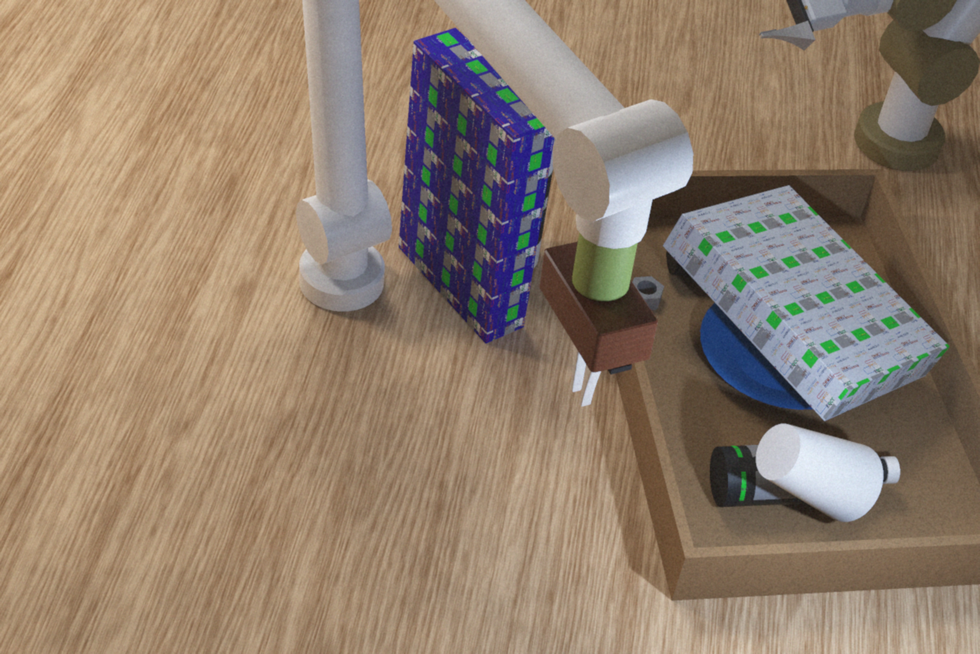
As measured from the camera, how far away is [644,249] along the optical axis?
1.936 meters

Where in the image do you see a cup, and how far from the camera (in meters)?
(821, 470), 1.516 meters

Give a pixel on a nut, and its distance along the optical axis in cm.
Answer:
[650,289], 187.2 cm

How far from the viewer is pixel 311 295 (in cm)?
180.2

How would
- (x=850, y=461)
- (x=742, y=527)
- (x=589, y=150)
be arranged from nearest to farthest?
(x=589, y=150), (x=850, y=461), (x=742, y=527)

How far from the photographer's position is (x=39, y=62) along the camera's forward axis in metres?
2.090

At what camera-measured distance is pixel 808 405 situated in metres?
1.745

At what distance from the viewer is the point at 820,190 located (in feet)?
6.501

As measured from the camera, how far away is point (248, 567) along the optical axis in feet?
5.051

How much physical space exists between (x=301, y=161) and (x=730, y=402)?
65.6cm

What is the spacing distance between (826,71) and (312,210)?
0.921 m

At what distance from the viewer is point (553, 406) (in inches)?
68.32

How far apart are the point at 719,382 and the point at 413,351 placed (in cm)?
36.3

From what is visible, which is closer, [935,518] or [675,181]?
[675,181]

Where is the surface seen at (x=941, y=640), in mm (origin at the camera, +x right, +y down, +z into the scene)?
(467, 324, 1560)

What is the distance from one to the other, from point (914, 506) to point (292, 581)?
691 mm

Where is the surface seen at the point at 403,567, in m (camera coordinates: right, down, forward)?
(-0.090, 0.248, 1.559)

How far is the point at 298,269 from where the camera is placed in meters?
1.853
